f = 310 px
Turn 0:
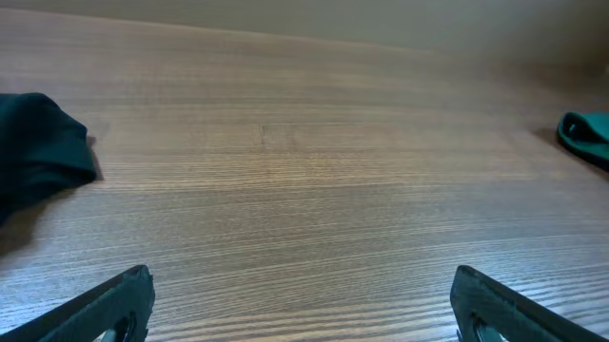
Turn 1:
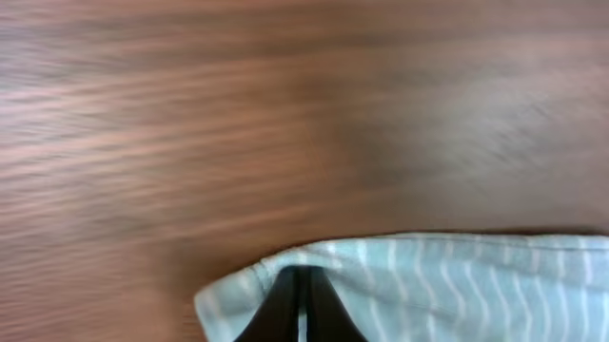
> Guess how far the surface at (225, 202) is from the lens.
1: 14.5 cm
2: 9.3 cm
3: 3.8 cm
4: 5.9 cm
2
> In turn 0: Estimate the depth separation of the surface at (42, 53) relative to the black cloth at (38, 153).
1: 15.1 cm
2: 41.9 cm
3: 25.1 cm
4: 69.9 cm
1
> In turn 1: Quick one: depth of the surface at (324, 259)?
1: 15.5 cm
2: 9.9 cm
2
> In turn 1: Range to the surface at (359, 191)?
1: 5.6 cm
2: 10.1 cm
2
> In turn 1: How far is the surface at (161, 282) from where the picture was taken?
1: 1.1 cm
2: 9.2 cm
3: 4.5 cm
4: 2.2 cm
2
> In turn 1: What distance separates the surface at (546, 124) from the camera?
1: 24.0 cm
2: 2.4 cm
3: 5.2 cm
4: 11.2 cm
4
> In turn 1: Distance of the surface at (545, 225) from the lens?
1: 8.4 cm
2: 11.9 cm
2
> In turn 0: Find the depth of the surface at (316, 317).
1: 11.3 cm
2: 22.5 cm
2
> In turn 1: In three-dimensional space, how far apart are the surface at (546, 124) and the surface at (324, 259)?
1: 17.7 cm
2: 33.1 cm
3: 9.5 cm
3
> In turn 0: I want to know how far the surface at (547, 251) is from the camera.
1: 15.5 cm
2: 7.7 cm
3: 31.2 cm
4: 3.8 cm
3
